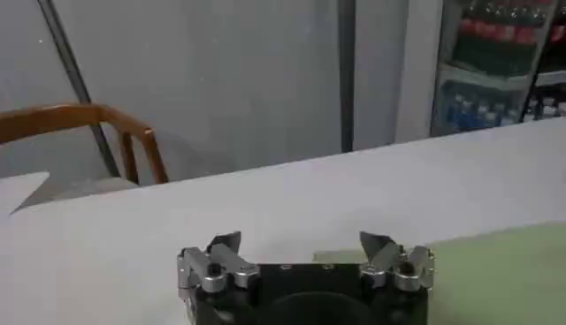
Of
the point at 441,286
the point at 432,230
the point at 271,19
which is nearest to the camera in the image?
the point at 441,286

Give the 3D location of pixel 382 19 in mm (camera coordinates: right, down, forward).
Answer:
(462, -687, 1359)

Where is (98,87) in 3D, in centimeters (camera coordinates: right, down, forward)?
(-81.1, -34.3, 126.7)

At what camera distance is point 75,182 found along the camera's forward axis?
1.435 m

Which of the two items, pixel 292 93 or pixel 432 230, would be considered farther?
pixel 292 93

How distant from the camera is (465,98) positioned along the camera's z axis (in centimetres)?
111.3

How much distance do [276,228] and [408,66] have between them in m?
1.385

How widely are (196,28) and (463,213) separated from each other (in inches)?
49.70

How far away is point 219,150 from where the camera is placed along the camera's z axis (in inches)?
59.63

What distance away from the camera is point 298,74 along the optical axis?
4.643ft

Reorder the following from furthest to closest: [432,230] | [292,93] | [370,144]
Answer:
[370,144], [292,93], [432,230]

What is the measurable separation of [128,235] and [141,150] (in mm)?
1240

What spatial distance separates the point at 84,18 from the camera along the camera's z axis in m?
1.145

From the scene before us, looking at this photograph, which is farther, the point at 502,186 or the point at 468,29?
the point at 468,29

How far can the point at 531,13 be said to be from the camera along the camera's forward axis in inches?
32.23

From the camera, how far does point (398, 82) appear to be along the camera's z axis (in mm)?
1515

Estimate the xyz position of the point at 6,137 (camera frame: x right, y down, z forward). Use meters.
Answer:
(-0.872, -0.091, 0.913)

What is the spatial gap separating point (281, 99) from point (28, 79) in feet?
3.538

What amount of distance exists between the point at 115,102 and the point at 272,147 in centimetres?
77.0

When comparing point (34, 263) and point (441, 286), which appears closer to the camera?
point (441, 286)

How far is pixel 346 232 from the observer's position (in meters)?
0.297

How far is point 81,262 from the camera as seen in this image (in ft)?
0.962

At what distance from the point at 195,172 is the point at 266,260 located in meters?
1.349
